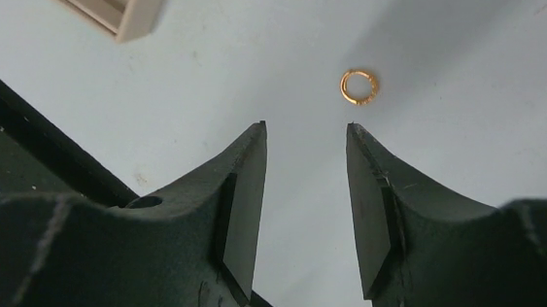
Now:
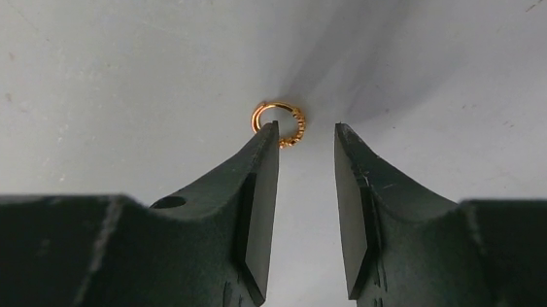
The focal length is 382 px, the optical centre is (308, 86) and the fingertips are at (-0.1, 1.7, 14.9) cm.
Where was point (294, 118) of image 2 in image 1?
[370, 84]
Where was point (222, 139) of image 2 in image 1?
[319, 97]
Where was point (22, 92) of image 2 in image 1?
[204, 51]
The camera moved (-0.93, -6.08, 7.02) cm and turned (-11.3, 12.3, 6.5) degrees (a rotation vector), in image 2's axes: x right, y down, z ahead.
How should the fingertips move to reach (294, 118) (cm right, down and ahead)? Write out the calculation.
In image 1: (370, 84)
Lens distortion: small
Without the rotation = (370, 84) rotated by (11.3, -12.3, -6.5) degrees = (283, 5)
Disparity in y = 5 − 118 = -113 px
Pixels from centre = 5 − 86 = -81 px
Depth = (focal length × move down − pixels from centre × move ahead) ÷ disparity = (382 × (-6.08) − (-81) × 7.02) ÷ (-113) = (-2322.56 − (-568.62)) ÷ (-113) = -1753.94 ÷ (-113) = 15.5 cm
Right of the camera = (x − centre x) × depth ÷ focal length = (294 − 308) × 15.5 ÷ 382 = -0.6 cm
Down from the camera = (y − centre y) × depth ÷ focal length = (118 − 86) × 15.5 ÷ 382 = 1.3 cm
From the fingertips = (right, down, depth) − fingertips = (-0.6, 1.3, 15.5) − (-0.1, 1.7, 14.9) = (-0.5, -0.4, 0.6) cm
Between the fingers? maybe
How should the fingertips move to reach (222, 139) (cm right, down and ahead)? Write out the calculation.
In image 1: (319, 97)
Lens distortion: small
Without the rotation = (319, 97) rotated by (11.3, -12.3, -6.5) degrees = (232, 24)
Disparity in y = 24 − 139 = -115 px
Pixels from centre = 24 − 86 = -62 px
Depth = (focal length × move down − pixels from centre × move ahead) ÷ disparity = (382 × (-6.08) − (-62) × 7.02) ÷ (-115) = (-2322.56 − (-435.24)) ÷ (-115) = -1887.32 ÷ (-115) = 16.4 cm
Right of the camera = (x − centre x) × depth ÷ focal length = (222 − 308) × 16.4 ÷ 382 = -3.7 cm
Down from the camera = (y − centre y) × depth ÷ focal length = (139 − 86) × 16.4 ÷ 382 = 2.3 cm
From the fingertips = (right, down, depth) − fingertips = (-3.7, 2.3, 16.4) − (-0.1, 1.7, 14.9) = (-3.6, 0.6, 1.5) cm
Between the fingers? maybe
